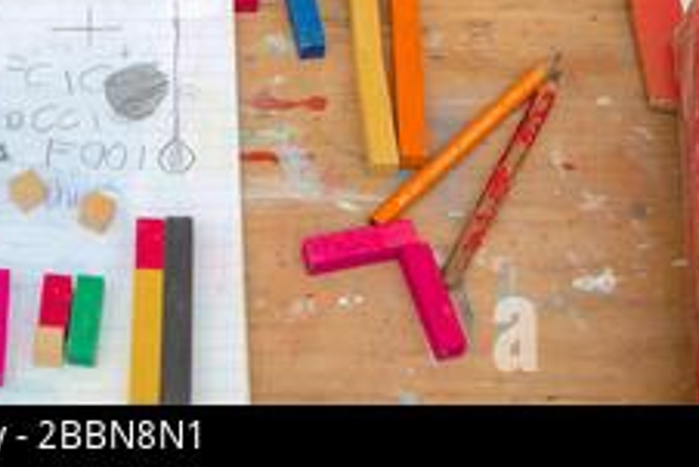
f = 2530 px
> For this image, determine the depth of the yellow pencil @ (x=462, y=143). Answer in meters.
1.141 m
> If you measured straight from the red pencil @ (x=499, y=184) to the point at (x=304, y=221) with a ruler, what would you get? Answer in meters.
0.089 m
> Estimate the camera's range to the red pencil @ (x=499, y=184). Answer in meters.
1.130 m
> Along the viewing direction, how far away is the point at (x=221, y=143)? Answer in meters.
1.147 m
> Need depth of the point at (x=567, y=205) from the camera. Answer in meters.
1.130 m
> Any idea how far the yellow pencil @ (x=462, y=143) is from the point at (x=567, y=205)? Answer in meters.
0.054 m
